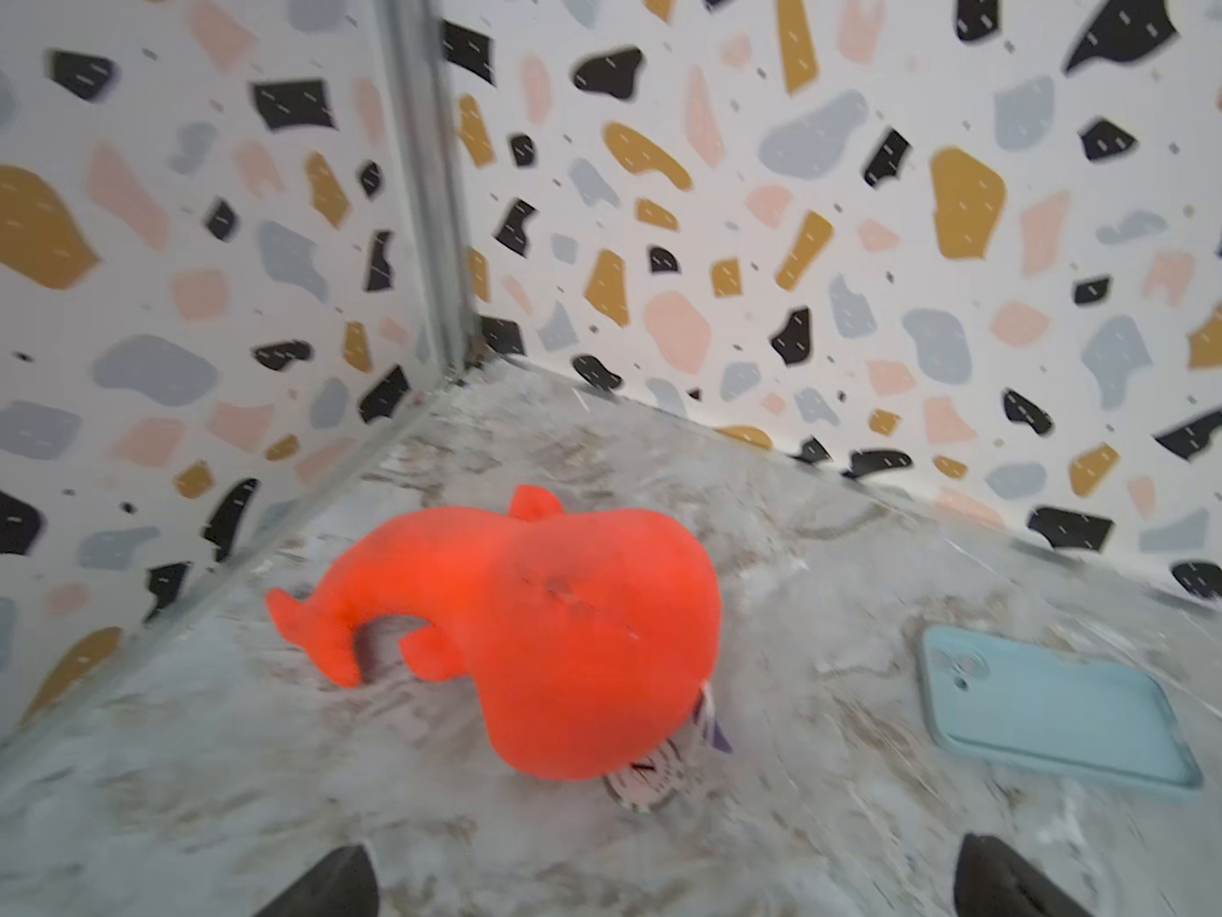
physical length of the phone case at pixel (1019, 705) (millimeters): 150
